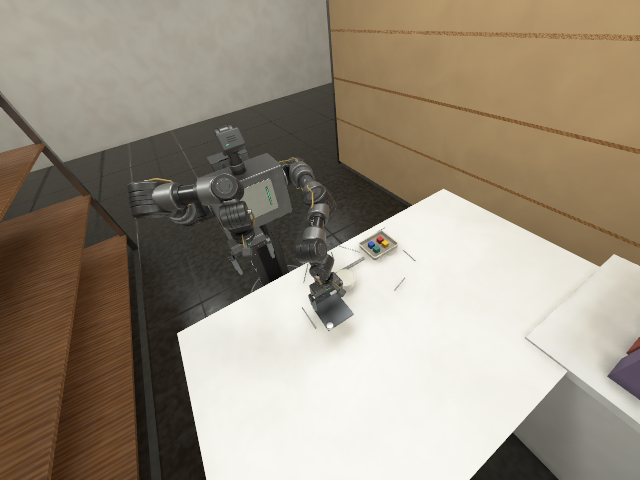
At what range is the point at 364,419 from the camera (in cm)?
82.2

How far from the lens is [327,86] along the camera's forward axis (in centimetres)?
663.7

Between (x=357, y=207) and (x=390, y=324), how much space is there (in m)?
1.969

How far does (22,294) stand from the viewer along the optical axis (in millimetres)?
1491

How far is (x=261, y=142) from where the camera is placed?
4509 mm

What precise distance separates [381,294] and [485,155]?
1420mm

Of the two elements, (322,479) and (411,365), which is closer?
(322,479)

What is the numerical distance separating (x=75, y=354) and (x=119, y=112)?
5128 millimetres

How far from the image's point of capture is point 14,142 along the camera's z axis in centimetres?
446.2

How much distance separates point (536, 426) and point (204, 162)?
4706mm

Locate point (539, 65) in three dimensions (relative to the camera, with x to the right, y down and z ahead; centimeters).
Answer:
(118.2, -93.9, 136.7)

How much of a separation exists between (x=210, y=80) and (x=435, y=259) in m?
6.206

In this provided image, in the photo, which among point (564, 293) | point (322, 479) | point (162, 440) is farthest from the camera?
point (162, 440)

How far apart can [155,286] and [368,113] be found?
271.5cm

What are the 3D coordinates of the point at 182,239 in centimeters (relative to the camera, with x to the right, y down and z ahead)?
(-153.0, -0.6, 282.5)

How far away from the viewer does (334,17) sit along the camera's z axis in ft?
8.105

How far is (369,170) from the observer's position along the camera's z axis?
3087mm

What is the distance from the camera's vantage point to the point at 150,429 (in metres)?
1.548

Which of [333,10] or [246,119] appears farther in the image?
[246,119]

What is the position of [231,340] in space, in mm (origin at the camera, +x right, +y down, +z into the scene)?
(-373, 423, 1070)

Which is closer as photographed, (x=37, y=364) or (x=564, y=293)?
(x=564, y=293)

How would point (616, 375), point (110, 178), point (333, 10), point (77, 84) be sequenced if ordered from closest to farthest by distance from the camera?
point (616, 375) → point (333, 10) → point (110, 178) → point (77, 84)

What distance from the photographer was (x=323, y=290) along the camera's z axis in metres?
0.918
